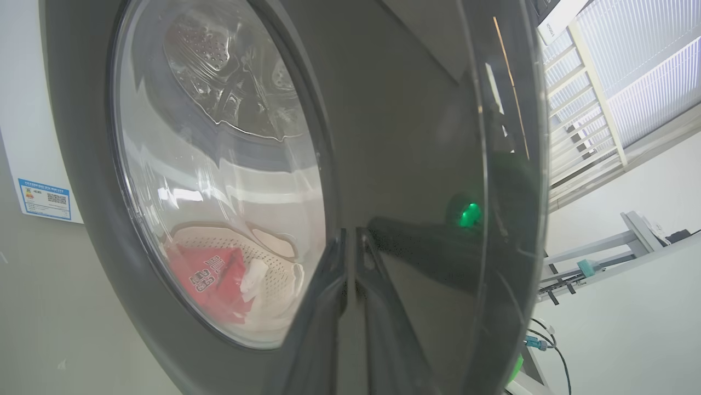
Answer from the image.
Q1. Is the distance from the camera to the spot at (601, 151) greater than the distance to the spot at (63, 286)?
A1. Yes

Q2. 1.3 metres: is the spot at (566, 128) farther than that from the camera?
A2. Yes

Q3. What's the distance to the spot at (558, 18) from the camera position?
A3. It's 0.36 metres away.

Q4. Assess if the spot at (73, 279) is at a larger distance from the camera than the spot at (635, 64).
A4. No

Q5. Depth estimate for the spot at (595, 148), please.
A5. That's 1.77 metres.

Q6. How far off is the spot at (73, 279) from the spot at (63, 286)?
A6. My estimate is 0.02 metres.

